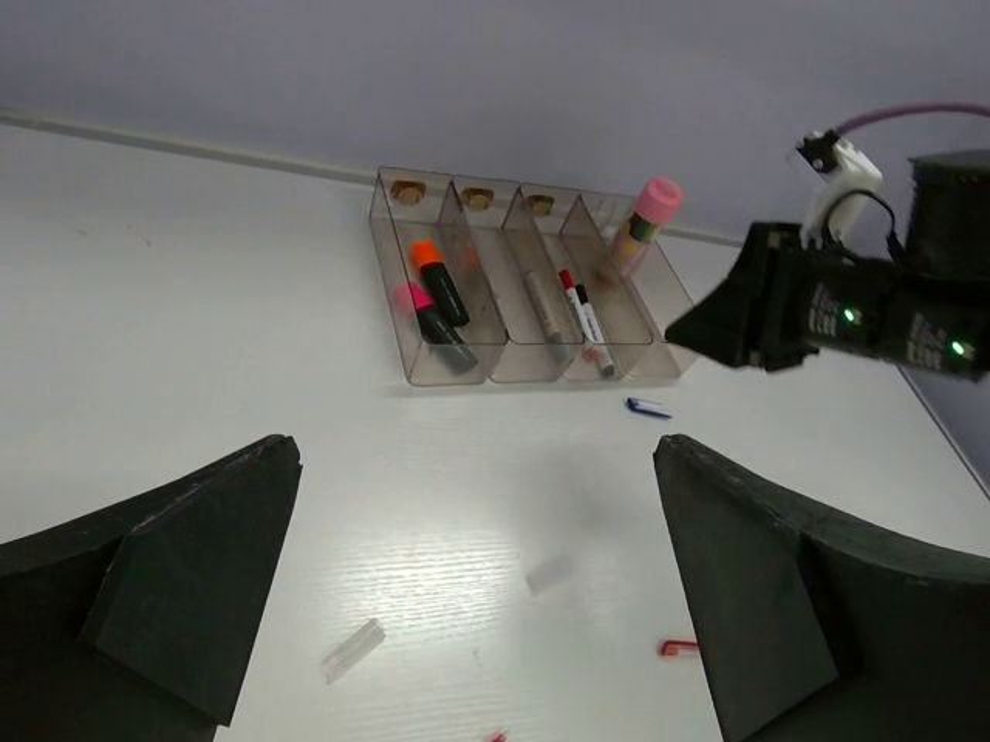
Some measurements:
Input: What lateral offset do the fingertips have to make up to be aligned with the pink-capped highlighter seen at column 461, row 359? I need it in inches. Just the number. Use signs: + is left.
Output: +1.0
Input: Along the approach axis only, how far from the fingertips to the pink-capped highlighter seen at column 461, row 359? I need it in inches. Just the number.
Output: 10.2
